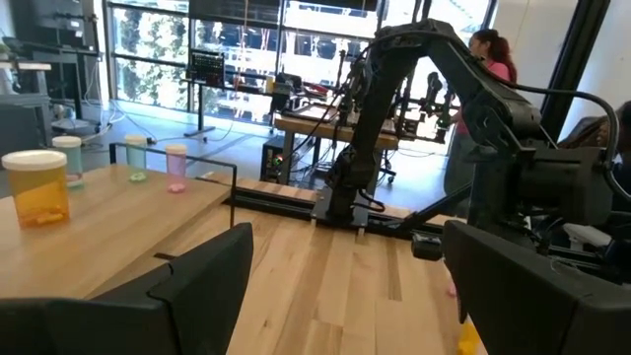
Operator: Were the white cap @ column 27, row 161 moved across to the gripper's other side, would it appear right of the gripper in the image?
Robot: yes
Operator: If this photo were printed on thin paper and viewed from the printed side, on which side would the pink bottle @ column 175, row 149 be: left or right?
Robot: left
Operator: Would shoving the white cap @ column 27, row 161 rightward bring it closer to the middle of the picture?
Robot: yes
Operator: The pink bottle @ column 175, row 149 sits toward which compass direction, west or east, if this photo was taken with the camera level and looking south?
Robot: east
